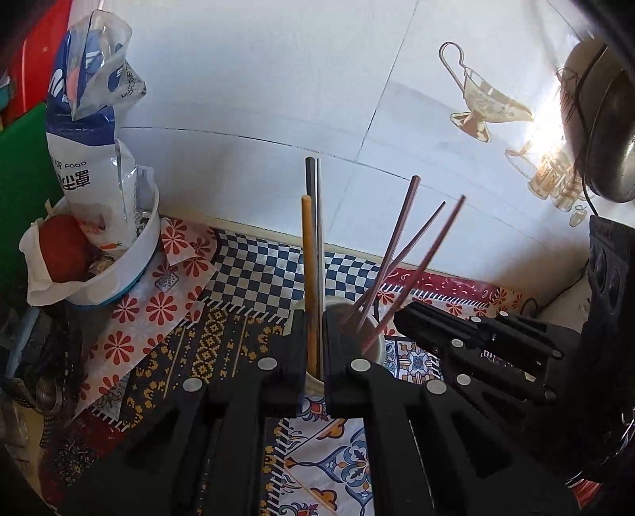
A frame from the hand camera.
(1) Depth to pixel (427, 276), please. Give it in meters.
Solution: 0.349
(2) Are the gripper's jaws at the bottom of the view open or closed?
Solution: The gripper is open, with a gap between its jaws.
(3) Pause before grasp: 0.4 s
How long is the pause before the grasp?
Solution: The pause before the grasp is 0.4 s.
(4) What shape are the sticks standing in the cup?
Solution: Long and thin
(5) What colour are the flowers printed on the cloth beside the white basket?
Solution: Red
